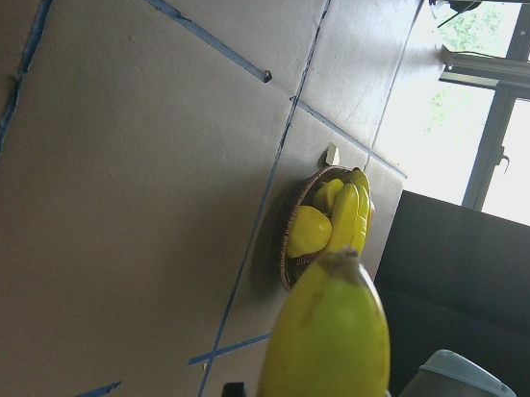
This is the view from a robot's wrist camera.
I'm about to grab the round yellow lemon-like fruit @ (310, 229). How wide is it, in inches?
Approximately 2.6 in.
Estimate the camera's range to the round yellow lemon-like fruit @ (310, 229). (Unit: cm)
66.8 cm or so.
